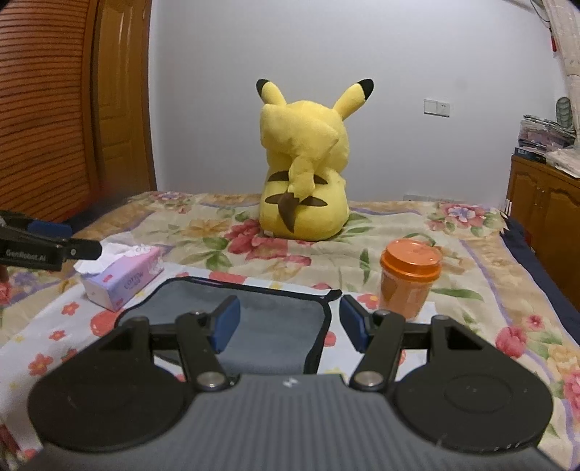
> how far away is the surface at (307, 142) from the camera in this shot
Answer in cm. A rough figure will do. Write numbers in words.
Fifty-nine centimetres.
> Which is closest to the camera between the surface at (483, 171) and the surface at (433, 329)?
The surface at (433, 329).
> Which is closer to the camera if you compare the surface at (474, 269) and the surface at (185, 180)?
The surface at (474, 269).
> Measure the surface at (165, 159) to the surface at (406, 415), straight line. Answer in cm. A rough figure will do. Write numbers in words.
Two hundred eighteen centimetres.
